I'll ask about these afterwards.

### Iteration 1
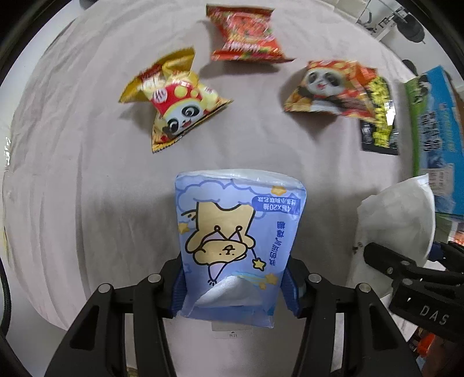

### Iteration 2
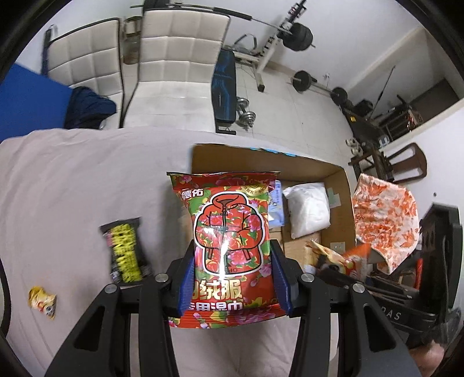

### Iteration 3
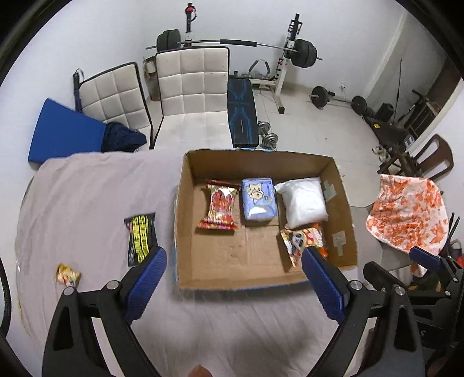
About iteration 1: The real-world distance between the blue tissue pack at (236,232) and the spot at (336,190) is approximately 112 mm.
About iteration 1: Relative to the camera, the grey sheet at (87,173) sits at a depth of 148 mm.
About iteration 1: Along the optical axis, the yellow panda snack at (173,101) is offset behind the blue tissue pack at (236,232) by 43 mm.
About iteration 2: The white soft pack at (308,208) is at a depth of 336 mm.
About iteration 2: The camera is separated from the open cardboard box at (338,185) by 359 mm.
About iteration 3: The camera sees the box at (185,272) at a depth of 288 mm.
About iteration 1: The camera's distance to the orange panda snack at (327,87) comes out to 120 mm.
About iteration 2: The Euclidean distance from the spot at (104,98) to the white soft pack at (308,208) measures 905 mm.
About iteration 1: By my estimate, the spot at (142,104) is 152 mm from the camera.
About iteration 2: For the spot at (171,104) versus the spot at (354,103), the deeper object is the spot at (354,103).
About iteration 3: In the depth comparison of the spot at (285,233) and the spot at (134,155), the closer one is the spot at (285,233).
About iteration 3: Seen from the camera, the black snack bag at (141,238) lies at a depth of 339 mm.
